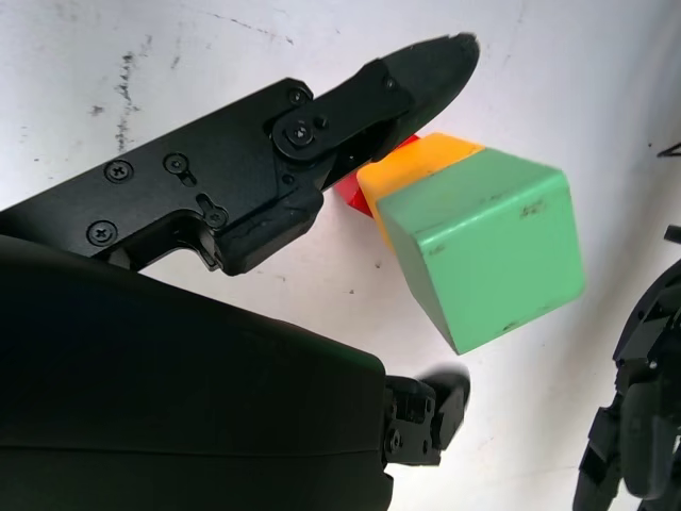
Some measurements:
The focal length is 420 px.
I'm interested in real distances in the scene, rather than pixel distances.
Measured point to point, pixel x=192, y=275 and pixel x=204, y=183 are 8 in apart.
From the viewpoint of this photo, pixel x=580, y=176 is 12 in away.
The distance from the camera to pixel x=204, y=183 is 3 in.
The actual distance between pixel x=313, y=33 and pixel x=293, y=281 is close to 6 in.
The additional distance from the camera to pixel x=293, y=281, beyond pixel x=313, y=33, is 2 in.
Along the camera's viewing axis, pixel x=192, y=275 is 10 in out.
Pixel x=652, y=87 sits 11 in from the camera.
